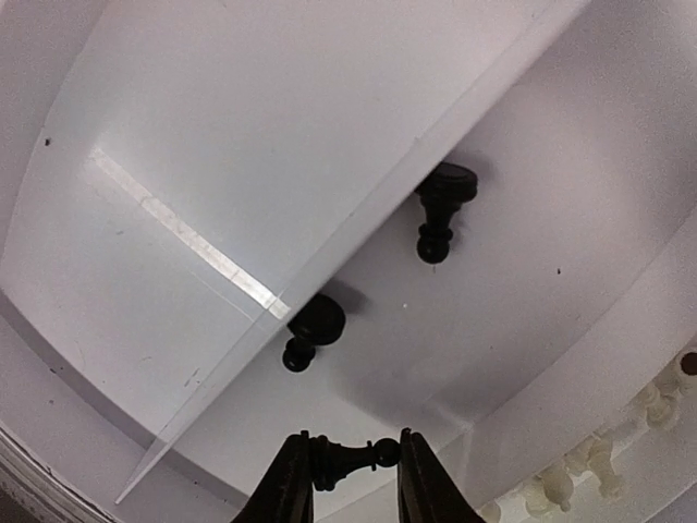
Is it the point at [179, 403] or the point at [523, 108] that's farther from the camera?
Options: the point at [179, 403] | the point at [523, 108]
the point at [179, 403]
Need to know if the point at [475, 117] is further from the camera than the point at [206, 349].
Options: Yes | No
No
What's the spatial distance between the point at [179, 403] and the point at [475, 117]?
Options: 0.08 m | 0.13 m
0.13 m
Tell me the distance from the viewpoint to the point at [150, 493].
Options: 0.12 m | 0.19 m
0.12 m
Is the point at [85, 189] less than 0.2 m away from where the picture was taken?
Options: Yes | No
Yes
